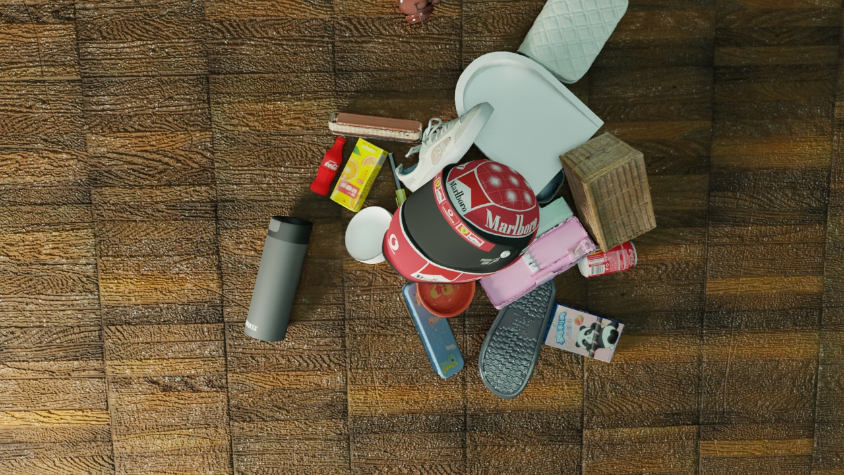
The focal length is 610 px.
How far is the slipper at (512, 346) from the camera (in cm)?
123.3
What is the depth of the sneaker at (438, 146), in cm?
113.4
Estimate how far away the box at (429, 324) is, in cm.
123.3
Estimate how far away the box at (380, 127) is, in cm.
119.7
